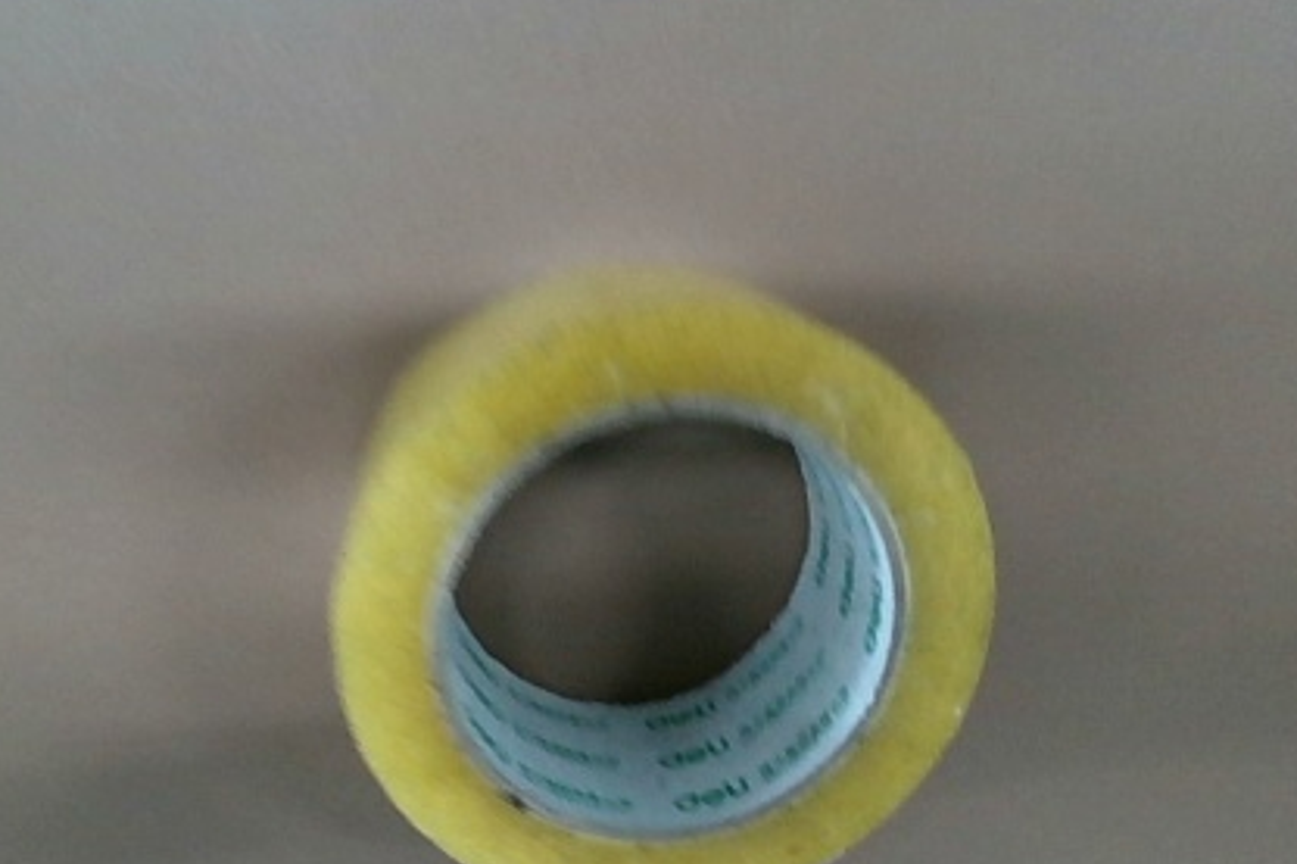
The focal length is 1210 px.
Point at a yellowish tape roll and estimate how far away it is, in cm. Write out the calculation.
Pixel: (703, 796)
Endpoints: (357, 500), (963, 702)
Size in pixels = sqrt((963 - 357)**2 + (702 - 500)**2) = 639 px
Actual size ~ 11.1 cm
Distance from the camera = focal length * actual size / size in pixels = 1210 * 11.1 / 639 = 21.0 cm
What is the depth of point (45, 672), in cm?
24.3
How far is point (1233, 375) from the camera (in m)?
0.25
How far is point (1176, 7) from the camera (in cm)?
22.1
